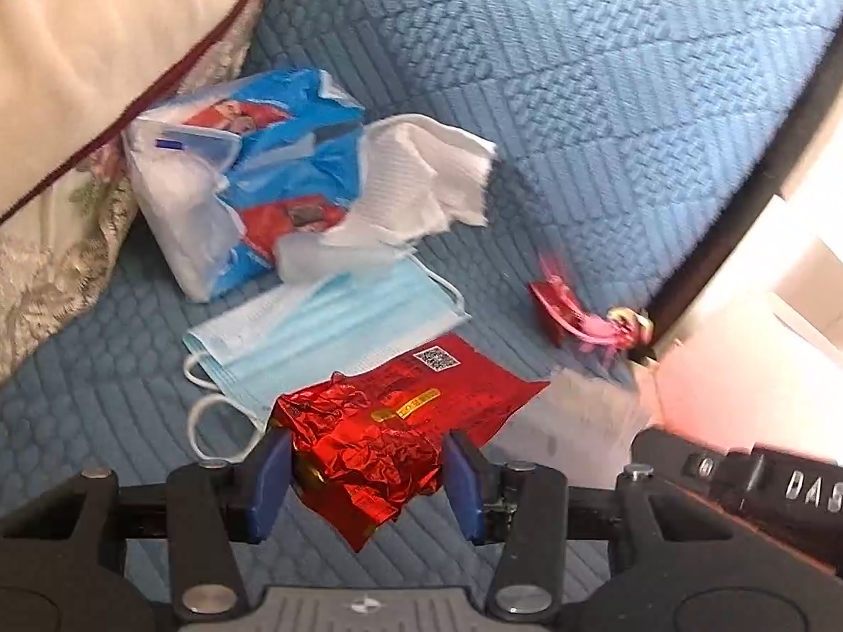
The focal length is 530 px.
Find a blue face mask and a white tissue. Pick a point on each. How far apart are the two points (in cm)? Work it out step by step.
Blue face mask: pixel (320, 327), depth ≈ 28.1 cm
White tissue: pixel (420, 177), depth ≈ 33.4 cm
Offset across the image ≈ 11.2 cm
Depth offset = 33.4 - 28.1 = 5.3 cm
Straight-line distance = √(offset across the image² + depth offset²) = √(11.2² + 5.3²) = 12.4 cm
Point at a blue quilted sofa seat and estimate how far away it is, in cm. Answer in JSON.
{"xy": [547, 106], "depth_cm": 31.6}
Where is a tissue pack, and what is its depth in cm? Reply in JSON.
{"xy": [242, 177], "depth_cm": 25.5}
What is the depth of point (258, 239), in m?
0.287
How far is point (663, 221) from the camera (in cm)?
33.8
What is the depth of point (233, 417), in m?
0.224
